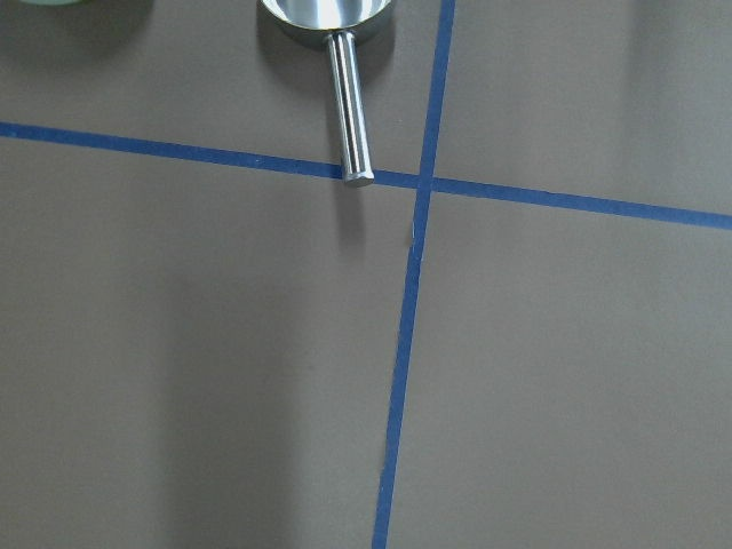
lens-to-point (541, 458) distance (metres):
0.37
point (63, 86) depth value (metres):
0.37
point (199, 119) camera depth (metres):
0.37
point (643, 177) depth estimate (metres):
0.38
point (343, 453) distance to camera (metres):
0.37
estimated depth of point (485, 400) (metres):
0.37
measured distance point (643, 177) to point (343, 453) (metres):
0.29
